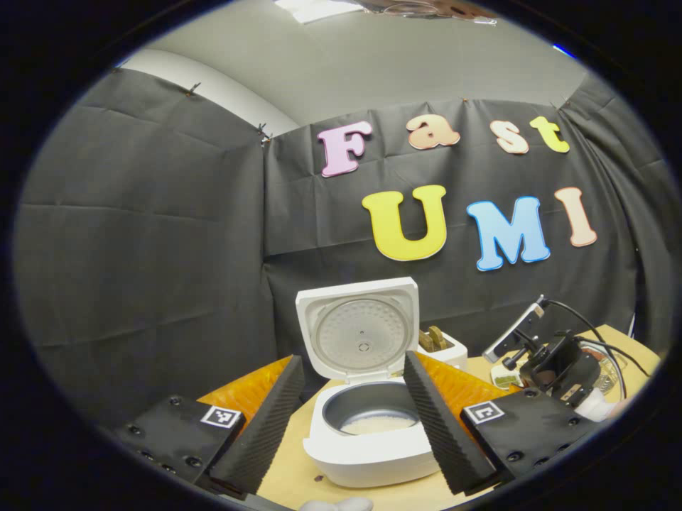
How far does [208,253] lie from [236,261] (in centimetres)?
15.7

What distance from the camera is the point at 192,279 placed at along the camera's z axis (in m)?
0.718

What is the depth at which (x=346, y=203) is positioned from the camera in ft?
3.337

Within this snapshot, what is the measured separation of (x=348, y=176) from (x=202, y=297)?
88.7 cm

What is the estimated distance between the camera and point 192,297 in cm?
69.9

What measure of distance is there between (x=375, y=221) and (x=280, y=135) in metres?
0.927

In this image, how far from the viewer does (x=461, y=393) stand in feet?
0.262

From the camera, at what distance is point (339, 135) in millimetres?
1080

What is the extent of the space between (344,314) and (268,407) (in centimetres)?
37.8

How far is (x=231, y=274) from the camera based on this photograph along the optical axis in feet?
2.957

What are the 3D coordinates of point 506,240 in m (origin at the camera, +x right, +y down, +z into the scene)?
(0.697, -0.076, 0.769)

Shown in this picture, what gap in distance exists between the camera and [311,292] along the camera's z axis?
459 millimetres

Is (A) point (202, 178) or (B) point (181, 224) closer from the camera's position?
(B) point (181, 224)

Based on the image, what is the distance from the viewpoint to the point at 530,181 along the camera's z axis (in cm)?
71.7

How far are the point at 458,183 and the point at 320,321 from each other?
85.9cm

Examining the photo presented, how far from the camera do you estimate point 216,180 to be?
874 mm

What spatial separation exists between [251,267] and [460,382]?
105.1 cm

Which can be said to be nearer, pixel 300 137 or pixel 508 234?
pixel 508 234

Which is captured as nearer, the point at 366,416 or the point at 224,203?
the point at 366,416

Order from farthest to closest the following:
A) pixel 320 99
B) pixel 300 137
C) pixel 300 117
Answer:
pixel 300 117, pixel 320 99, pixel 300 137

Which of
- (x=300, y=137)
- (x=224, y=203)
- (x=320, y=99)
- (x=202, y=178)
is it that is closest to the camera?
(x=202, y=178)

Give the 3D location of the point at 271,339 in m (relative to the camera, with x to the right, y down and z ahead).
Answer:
(-0.348, 0.473, 1.020)

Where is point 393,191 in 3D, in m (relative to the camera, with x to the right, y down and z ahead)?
(0.231, -0.319, 0.945)
